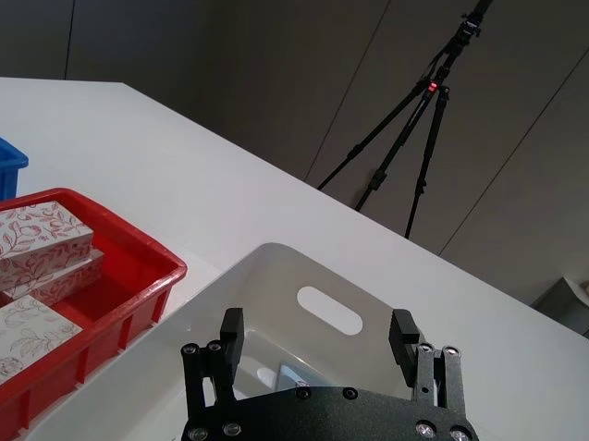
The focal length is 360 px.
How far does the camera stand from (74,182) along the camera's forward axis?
587mm

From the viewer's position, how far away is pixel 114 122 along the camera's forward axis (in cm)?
79.6

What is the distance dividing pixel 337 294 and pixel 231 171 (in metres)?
0.50

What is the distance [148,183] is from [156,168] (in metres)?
0.06

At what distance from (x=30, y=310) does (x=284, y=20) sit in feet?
4.98

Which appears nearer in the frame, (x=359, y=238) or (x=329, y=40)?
(x=359, y=238)

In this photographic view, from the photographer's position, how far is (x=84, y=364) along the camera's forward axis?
297 millimetres

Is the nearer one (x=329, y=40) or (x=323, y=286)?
(x=323, y=286)

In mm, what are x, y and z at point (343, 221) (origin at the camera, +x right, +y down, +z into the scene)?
(112, 2, 836)

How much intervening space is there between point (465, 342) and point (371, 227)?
326 mm

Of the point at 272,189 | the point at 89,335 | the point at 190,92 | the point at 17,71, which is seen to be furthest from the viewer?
the point at 190,92

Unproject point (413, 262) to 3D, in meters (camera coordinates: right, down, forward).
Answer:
(0.264, 0.092, 0.801)

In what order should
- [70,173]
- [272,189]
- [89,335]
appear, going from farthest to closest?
[272,189]
[70,173]
[89,335]

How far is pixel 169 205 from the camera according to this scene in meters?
0.64

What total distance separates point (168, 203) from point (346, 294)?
0.39 metres

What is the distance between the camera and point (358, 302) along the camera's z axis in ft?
1.30

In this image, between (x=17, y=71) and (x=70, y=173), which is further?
(x=17, y=71)

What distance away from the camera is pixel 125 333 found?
1.118 ft

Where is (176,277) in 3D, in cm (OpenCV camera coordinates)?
(-12.1, 5.9, 37.2)

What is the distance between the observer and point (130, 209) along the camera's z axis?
590 mm

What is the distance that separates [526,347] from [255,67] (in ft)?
4.80

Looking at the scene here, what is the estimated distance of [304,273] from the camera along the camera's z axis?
413mm

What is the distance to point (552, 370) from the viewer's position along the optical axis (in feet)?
2.16
